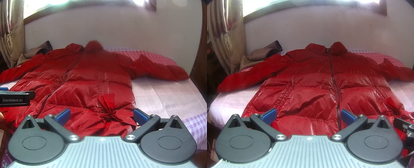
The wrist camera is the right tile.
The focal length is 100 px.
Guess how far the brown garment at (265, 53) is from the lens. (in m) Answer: Maybe 0.544m.
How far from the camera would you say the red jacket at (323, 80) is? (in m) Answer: About 0.291m from the camera.
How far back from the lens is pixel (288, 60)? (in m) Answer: About 0.433m from the camera.
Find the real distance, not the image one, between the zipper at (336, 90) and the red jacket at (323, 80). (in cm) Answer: Estimated: 5.1cm.
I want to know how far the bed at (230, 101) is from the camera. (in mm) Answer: Looks like 299mm.
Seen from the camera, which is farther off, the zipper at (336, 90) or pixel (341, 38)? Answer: That's pixel (341, 38).
